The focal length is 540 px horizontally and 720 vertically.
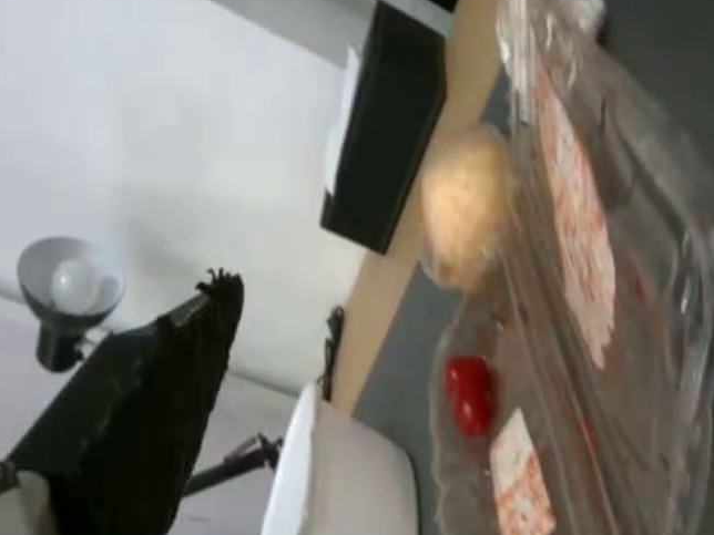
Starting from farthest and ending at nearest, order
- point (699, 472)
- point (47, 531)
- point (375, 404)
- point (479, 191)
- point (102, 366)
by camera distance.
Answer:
point (375, 404)
point (479, 191)
point (699, 472)
point (102, 366)
point (47, 531)

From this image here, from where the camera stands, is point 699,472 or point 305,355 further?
point 305,355

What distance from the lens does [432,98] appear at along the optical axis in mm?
640

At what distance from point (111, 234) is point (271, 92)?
0.355 meters

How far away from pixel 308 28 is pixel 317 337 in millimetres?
438

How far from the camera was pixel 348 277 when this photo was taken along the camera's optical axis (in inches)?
38.54

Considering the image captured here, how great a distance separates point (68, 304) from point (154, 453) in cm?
77.3

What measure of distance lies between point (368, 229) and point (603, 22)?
478 mm

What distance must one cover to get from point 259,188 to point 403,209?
0.278 meters

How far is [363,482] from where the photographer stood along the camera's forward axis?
0.387 meters

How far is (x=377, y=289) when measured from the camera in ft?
2.474

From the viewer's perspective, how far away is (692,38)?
219 millimetres

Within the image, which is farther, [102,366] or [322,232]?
[322,232]

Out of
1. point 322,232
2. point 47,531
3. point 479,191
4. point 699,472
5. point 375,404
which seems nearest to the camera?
point 47,531

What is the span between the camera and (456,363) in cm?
33.8

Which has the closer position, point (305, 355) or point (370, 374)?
point (370, 374)

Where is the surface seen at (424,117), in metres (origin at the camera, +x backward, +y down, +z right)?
(-0.648, -0.135, 0.082)

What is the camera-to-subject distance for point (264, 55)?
782 mm

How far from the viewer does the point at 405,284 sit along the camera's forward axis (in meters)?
0.614

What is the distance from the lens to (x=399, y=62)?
63.8 cm

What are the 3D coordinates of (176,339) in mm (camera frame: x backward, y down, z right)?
(-103, 10, -32)

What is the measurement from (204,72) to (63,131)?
23.5cm

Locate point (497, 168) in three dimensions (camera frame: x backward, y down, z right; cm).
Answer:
(-34.8, -4.9, 9.3)
